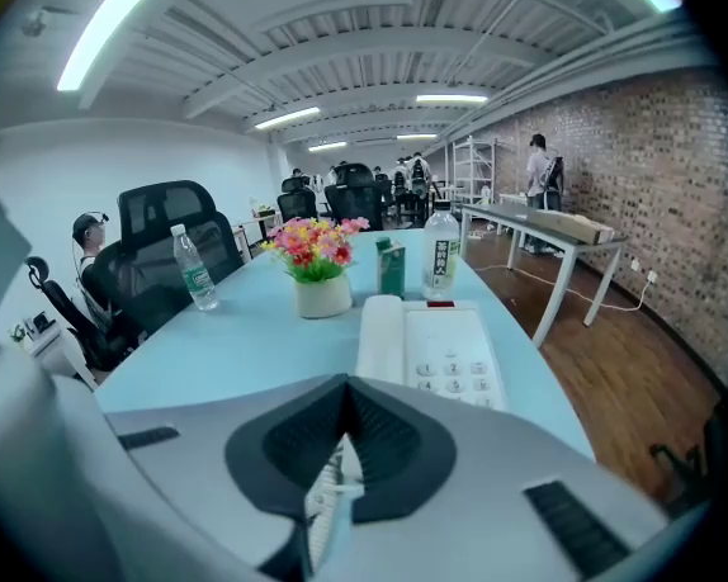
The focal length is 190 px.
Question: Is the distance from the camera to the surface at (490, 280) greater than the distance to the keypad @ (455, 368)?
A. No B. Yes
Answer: B

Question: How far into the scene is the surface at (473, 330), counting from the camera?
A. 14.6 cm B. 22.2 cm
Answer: B

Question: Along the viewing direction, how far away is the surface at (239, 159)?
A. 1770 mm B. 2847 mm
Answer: B

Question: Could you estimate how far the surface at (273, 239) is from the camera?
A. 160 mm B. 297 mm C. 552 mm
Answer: B

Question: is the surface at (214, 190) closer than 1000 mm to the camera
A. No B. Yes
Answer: A

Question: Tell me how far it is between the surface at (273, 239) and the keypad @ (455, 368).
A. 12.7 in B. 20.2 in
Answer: A

